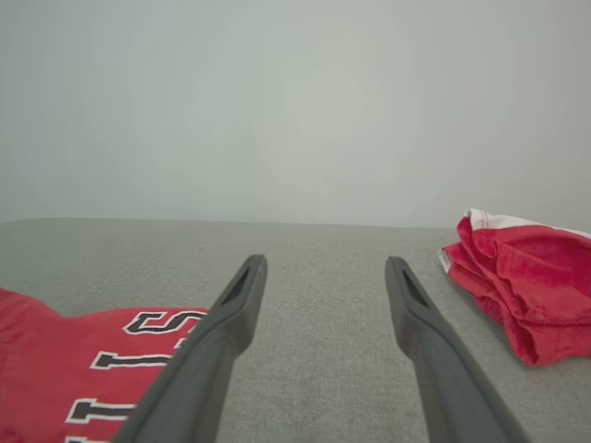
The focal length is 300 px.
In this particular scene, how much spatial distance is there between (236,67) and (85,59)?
342 mm

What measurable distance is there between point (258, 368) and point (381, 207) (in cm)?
53.6

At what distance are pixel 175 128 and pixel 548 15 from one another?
779 millimetres

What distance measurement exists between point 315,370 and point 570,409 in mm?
179

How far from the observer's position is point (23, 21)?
0.67 meters

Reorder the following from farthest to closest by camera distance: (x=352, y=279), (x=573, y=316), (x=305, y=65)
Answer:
1. (x=305, y=65)
2. (x=352, y=279)
3. (x=573, y=316)

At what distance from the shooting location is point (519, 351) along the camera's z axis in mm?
207

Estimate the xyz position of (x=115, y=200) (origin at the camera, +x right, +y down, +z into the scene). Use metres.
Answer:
(-0.476, -0.056, 0.850)

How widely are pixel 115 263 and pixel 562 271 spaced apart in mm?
477

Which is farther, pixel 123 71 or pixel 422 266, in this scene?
pixel 123 71

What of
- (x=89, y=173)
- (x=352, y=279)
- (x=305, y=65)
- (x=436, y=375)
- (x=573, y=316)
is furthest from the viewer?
(x=89, y=173)

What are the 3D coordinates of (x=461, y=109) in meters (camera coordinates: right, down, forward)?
(0.332, -0.226, 0.566)

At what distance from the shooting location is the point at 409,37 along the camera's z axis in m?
0.54

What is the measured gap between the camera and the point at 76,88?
2.368ft

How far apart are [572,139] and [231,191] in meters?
0.76

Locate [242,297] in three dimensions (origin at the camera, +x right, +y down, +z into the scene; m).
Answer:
(-0.014, 0.021, 0.086)

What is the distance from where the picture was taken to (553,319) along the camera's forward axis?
0.662 feet

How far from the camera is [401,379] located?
0.21 metres

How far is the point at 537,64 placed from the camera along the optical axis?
50.5 cm

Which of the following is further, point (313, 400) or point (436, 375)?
point (313, 400)

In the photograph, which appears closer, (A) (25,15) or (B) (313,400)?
(B) (313,400)

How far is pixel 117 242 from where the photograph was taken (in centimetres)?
43.1

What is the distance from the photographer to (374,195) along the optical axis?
2.234 ft
